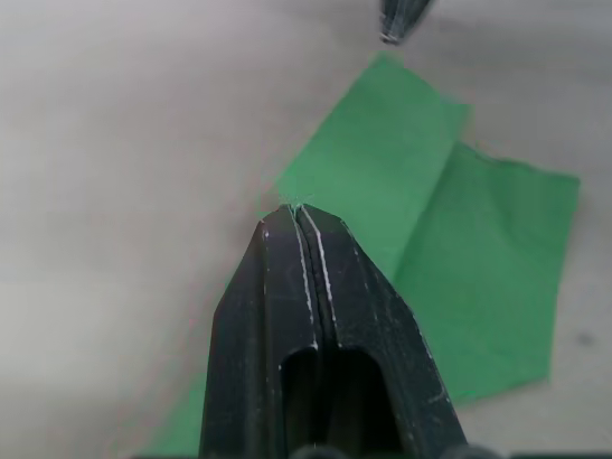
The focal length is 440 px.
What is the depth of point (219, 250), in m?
0.12
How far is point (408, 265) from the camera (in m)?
0.11
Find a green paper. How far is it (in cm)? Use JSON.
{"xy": [465, 230], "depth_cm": 12.1}
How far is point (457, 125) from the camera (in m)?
0.15
